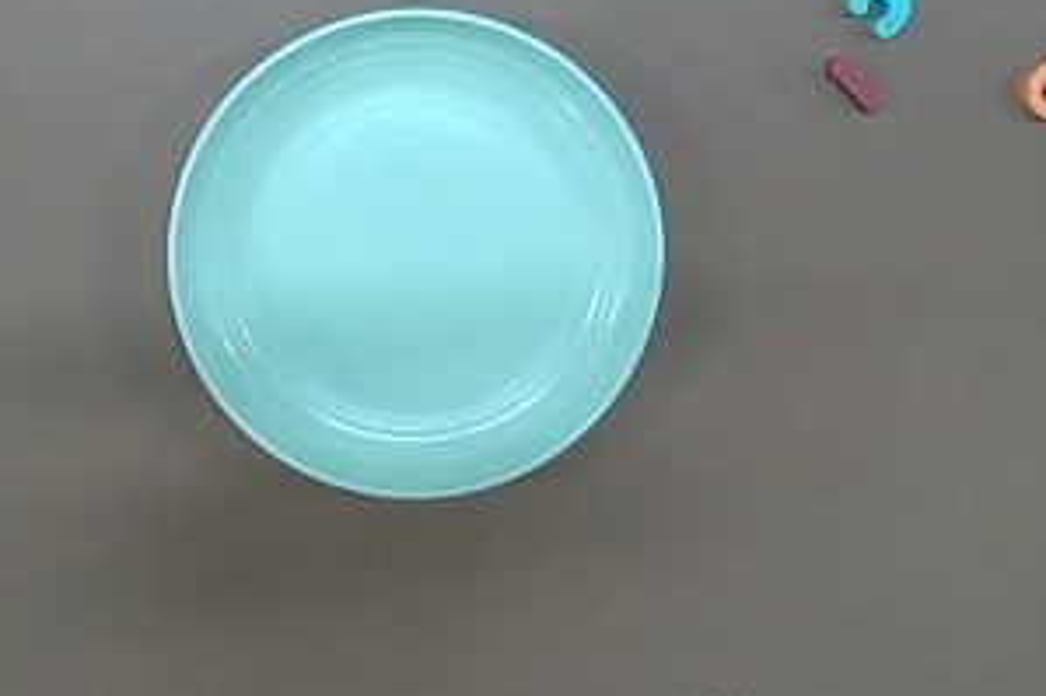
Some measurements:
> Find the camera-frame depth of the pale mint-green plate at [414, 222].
Its depth is about 55.7 cm.
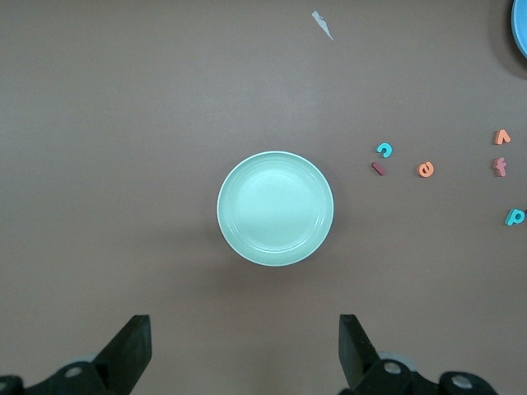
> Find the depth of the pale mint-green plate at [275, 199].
Its depth is about 55.7 cm.
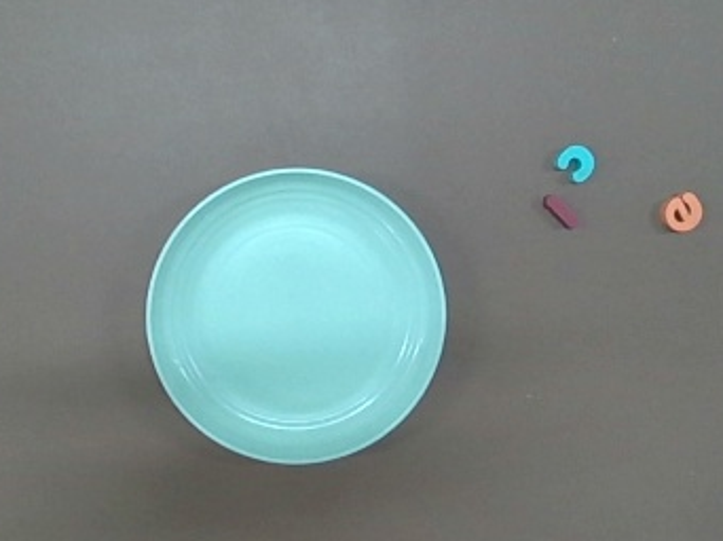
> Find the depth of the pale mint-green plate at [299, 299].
Its depth is about 55.7 cm.
